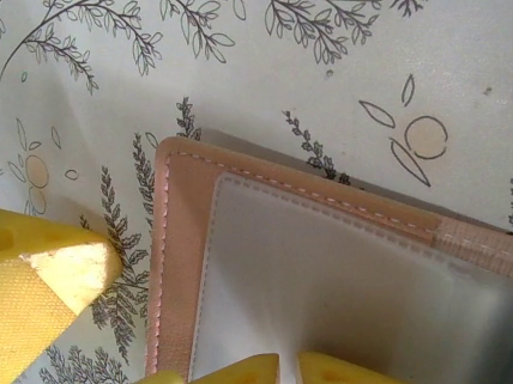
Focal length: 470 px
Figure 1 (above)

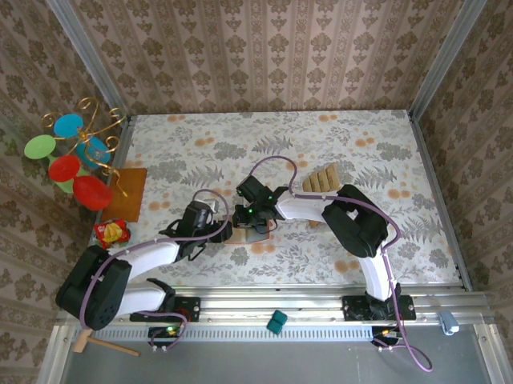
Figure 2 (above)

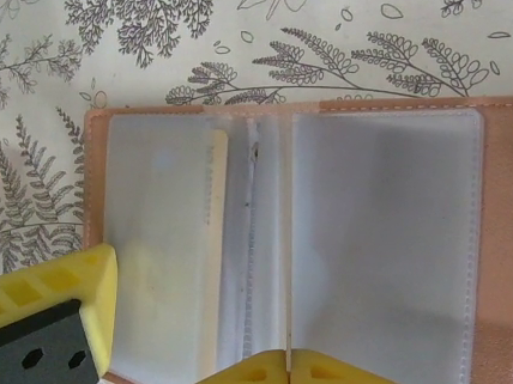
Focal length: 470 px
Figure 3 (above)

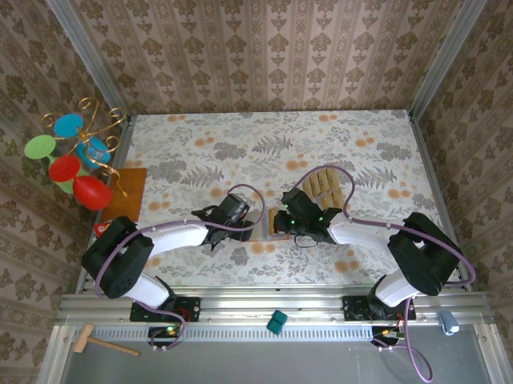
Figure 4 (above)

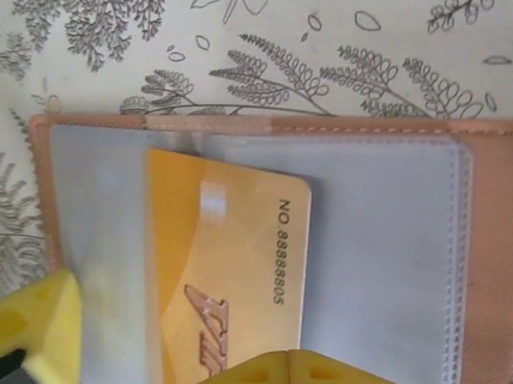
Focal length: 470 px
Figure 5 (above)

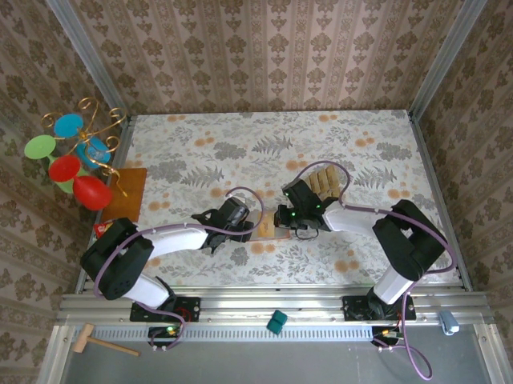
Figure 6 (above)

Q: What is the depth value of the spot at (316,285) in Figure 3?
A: 13.4 cm
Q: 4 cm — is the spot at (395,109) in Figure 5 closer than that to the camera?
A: no
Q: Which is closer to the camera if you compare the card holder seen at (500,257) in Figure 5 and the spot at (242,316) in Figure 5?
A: the card holder seen at (500,257) in Figure 5
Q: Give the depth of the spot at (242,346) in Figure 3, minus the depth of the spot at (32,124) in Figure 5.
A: -2.5 cm
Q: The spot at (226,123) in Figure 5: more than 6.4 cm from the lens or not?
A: yes
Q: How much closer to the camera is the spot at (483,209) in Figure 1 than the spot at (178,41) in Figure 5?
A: 6.1 cm
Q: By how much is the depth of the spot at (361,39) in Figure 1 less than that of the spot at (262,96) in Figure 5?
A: 4.0 cm
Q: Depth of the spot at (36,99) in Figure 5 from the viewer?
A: 17.7 cm
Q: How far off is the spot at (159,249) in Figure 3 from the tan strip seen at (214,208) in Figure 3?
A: 2.7 cm
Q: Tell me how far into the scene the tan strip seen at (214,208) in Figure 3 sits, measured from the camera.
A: 14.9 cm
